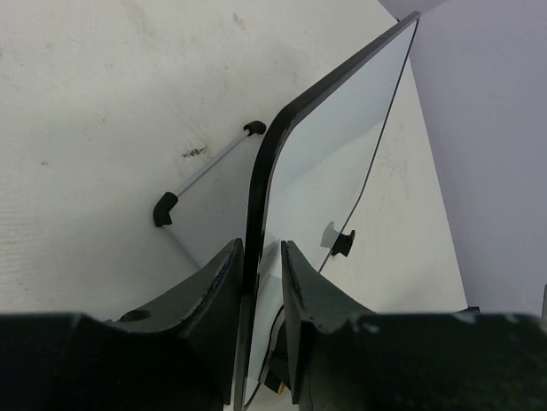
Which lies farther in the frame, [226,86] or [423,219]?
[423,219]

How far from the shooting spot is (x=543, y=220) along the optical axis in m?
0.714

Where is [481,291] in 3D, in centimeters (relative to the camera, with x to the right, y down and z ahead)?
(47.7, 19.7, 78.7)

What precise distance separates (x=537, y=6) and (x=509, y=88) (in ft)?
0.542

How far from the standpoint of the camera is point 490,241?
77.5 centimetres

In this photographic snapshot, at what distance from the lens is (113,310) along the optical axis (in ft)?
0.687

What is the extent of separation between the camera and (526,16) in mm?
734

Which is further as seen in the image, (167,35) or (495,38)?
(495,38)

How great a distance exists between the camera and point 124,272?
0.220 meters

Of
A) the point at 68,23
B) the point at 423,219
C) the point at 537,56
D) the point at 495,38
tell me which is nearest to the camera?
the point at 68,23

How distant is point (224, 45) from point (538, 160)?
0.713 meters

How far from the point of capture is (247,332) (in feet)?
0.486

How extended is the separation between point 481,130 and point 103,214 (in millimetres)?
832

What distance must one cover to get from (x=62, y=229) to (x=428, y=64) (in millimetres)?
911

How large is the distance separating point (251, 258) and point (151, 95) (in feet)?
0.624

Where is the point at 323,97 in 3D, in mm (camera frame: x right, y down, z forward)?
(20, -43, 139)

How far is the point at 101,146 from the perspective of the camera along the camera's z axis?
0.743 ft

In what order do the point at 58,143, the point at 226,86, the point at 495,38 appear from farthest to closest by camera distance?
1. the point at 495,38
2. the point at 226,86
3. the point at 58,143

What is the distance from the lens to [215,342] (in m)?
0.072

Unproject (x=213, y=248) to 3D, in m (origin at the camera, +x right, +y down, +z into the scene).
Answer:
(-0.048, 0.034, 0.276)

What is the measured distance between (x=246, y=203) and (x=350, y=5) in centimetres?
50.3

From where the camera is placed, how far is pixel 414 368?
0.100 feet
